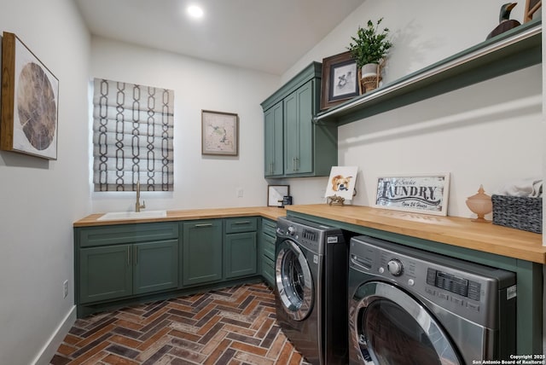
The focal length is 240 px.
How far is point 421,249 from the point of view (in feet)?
3.74

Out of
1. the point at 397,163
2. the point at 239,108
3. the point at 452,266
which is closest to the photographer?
the point at 452,266

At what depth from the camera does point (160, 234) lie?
8.16 feet

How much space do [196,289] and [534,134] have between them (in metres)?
3.02

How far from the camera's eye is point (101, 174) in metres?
2.68

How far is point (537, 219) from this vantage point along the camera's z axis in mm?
1023

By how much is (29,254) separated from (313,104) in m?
2.46

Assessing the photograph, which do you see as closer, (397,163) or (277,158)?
(397,163)

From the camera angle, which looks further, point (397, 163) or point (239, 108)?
point (239, 108)

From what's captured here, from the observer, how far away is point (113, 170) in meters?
2.74

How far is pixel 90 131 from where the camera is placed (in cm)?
265

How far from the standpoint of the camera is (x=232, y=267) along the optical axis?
280 cm

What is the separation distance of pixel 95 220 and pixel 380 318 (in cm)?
252

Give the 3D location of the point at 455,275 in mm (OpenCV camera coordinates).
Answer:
(670, 339, 875)

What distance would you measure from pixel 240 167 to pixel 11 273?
2472 millimetres

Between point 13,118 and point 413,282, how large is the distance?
82.4 inches

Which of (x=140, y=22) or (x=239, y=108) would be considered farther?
(x=239, y=108)

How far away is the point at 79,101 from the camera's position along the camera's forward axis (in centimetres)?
236

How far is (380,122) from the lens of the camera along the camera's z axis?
209 cm

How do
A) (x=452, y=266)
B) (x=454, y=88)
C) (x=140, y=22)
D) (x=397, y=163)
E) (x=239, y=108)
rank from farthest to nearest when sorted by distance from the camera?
(x=239, y=108) → (x=140, y=22) → (x=397, y=163) → (x=454, y=88) → (x=452, y=266)

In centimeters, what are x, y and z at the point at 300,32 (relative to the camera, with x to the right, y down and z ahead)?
(31, -168, 268)

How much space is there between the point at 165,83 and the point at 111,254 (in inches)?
82.3

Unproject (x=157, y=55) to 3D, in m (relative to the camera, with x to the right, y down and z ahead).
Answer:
(-1.44, -1.59, 2.99)
